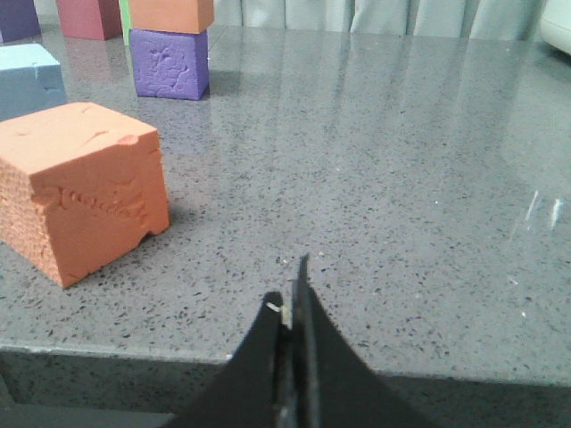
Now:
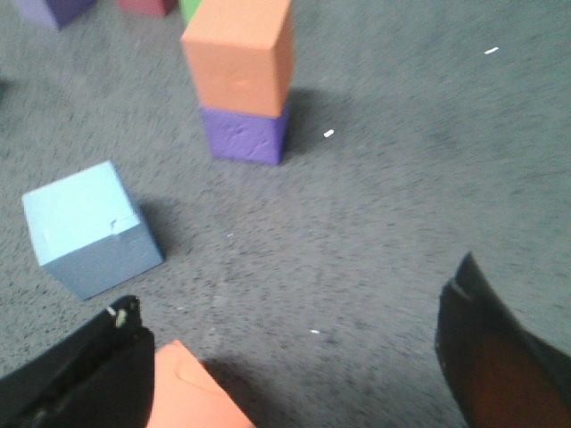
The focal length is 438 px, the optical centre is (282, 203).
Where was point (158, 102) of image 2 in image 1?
[90, 72]
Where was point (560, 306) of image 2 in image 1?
[450, 159]
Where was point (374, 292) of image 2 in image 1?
[286, 155]
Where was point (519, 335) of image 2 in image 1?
on the gripper
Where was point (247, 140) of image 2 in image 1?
[170, 67]
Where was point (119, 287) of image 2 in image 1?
hidden
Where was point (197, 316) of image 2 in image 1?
hidden
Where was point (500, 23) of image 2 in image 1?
[381, 53]
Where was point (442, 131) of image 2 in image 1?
[340, 89]
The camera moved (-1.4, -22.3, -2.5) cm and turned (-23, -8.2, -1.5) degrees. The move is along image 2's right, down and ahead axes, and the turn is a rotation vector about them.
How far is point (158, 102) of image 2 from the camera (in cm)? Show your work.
In image 1: (90, 72)
Lens distortion: small
Without the rotation = (90, 72) rotated by (23, 8.2, 1.5) degrees = (133, -150)
Parallax in y = -150 - 102 = -252 px
Pixels from centre = -150 - 203 = -353 px
Depth = (focal length * move down - pixels from centre * move ahead) / parallax = (438 * (-22.3) - (-353) * (-2.5)) / (-252) = (-9767.4 - 882.5) / (-252) = -10649.9 / (-252) = 42.3 cm
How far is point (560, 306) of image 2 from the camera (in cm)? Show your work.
In image 1: (450, 159)
Lens distortion: small
Without the rotation = (450, 159) rotated by (23, 8.2, 1.5) degrees = (561, -42)
Parallax in y = -42 - 306 = -348 px
Pixels from centre = -42 - 203 = -245 px
Depth = (focal length * move down - pixels from centre * move ahead) / parallax = (438 * (-22.3) - (-245) * (-2.5)) / (-348) = (-9767.4 - 612.5) / (-348) = -10379.9 / (-348) = 29.8 cm
